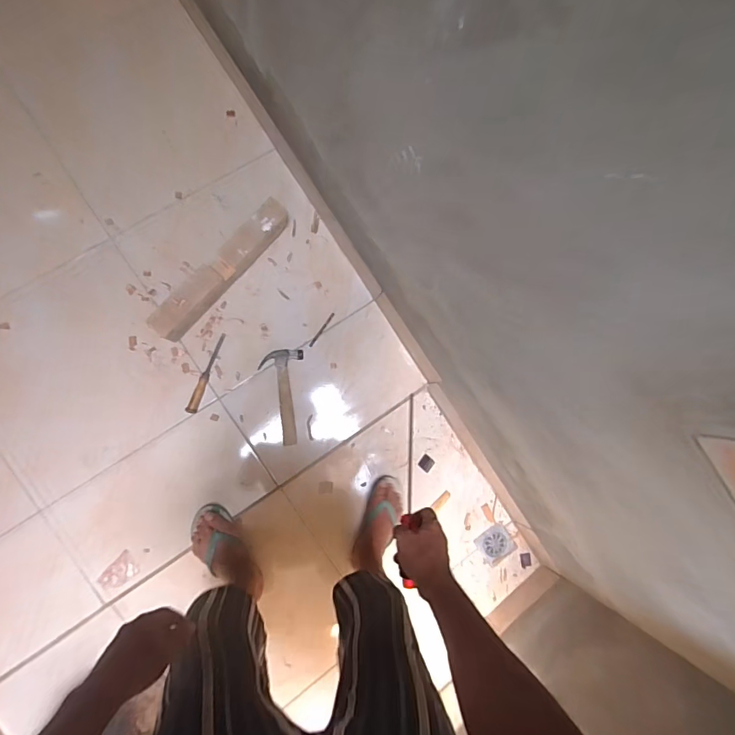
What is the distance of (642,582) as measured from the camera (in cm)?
84.4

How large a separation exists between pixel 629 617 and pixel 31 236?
166.6 cm

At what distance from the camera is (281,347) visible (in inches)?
46.14

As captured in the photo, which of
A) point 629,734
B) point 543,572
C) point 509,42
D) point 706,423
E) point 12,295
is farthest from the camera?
point 543,572

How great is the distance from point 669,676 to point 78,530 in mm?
1330

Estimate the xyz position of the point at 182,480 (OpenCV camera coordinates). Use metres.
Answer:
(-0.474, 0.290, 1.130)

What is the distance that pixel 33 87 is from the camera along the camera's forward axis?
3.659 feet

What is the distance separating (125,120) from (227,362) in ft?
2.25

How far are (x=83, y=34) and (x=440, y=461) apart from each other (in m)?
1.49

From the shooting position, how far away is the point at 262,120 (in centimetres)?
117.1

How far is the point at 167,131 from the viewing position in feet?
3.83

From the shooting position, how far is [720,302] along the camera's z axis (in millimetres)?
389

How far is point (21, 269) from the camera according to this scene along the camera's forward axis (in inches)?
43.06

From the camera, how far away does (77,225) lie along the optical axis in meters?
1.11

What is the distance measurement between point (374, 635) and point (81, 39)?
5.080 ft

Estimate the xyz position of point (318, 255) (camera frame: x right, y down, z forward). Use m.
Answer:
(-0.138, -0.313, 1.226)

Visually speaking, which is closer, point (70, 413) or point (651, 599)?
point (651, 599)

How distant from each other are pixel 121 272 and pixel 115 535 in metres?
0.66

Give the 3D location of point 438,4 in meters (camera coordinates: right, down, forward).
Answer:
(0.074, -0.377, 0.457)

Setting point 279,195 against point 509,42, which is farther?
point 279,195

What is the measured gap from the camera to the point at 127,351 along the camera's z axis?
1.12 m

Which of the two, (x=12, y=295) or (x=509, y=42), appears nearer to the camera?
(x=509, y=42)

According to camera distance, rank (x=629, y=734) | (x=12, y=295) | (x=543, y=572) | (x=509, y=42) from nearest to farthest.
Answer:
(x=509, y=42) → (x=629, y=734) → (x=12, y=295) → (x=543, y=572)
